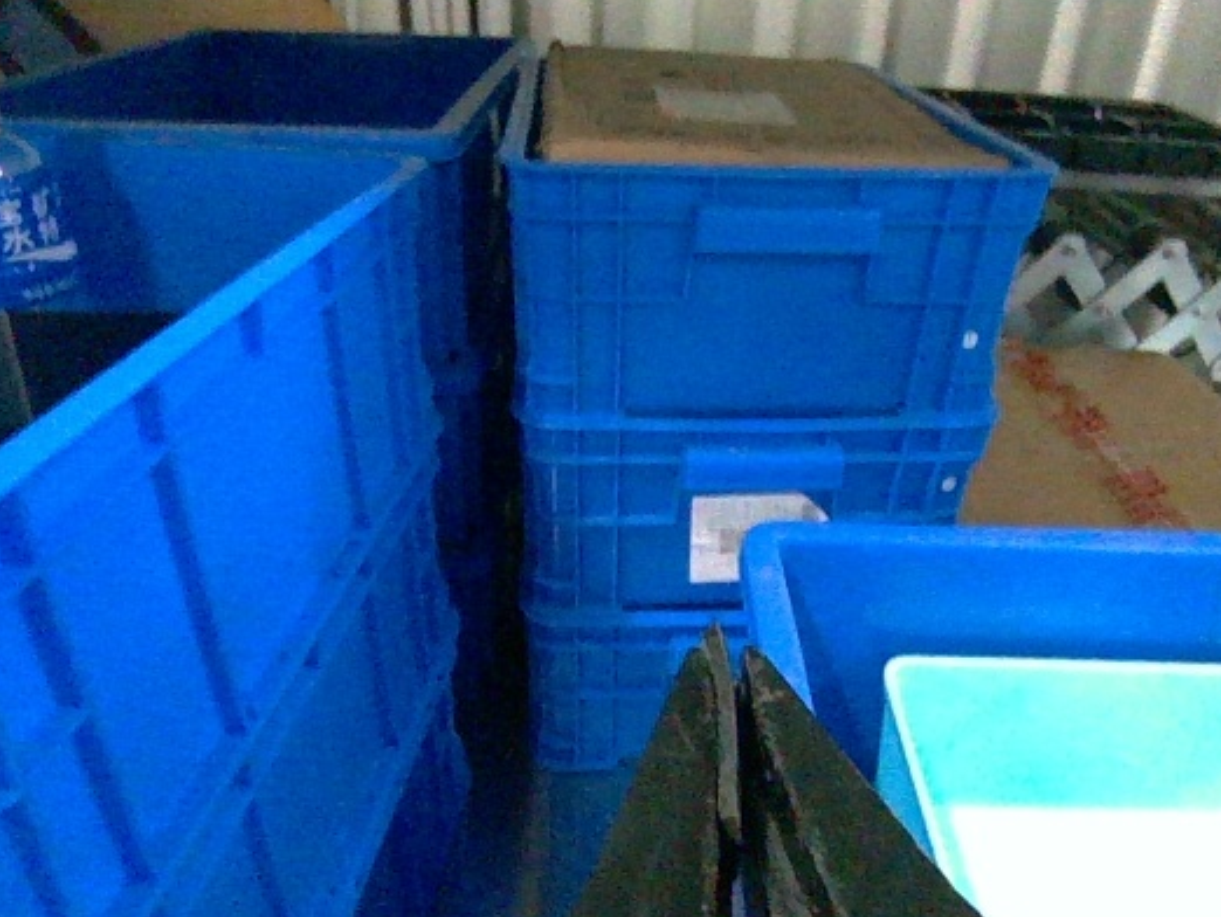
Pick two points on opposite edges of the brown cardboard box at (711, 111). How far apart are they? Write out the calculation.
Actual span ~ 28.0 cm
Endpoints: (543, 102), (942, 125)
Apparent span = sqrt((942 - 543)**2 + (125 - 102)**2) = 400 px
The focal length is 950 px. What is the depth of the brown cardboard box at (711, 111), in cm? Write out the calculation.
Distance = focal length * actual span / apparent span = 950 * 28.0 / 400 = 66.5 cm
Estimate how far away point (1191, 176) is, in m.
1.122
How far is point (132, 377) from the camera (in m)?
0.271
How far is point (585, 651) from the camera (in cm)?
68.6
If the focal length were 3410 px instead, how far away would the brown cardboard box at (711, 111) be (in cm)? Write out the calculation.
Distance = focal length * actual span / apparent span = 3410 * 28.0 / 400 = 238.7 cm
